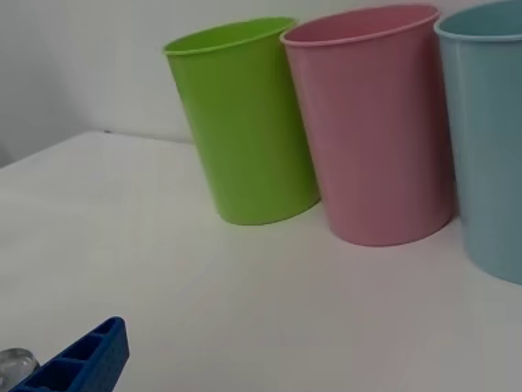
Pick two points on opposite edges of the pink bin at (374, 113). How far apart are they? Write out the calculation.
Physical size ≈ 26.7 cm
Opposite edges: (359, 10), (380, 245)
Size in the image = √((380 - 359)² + (245 - 10)²) = 236 px
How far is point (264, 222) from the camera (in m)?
0.660
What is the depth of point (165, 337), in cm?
49.9
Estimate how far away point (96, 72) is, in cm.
107.4
